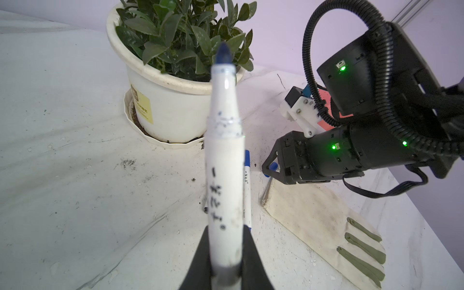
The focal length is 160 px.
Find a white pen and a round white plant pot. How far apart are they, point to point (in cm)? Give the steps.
White pen: at (224, 138), depth ≈ 4.9 cm
Round white plant pot: at (171, 100), depth ≈ 19.1 cm
Offset in the image plane ≈ 7.9 cm
Depth offset = 19.1 − 4.9 = 14.2 cm
Distance = √(offset in the image plane² + depth offset²) = √(7.9² + 14.2²) = 16.2 cm
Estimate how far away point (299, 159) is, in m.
0.22
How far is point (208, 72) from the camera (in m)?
0.16
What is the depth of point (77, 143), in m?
0.23
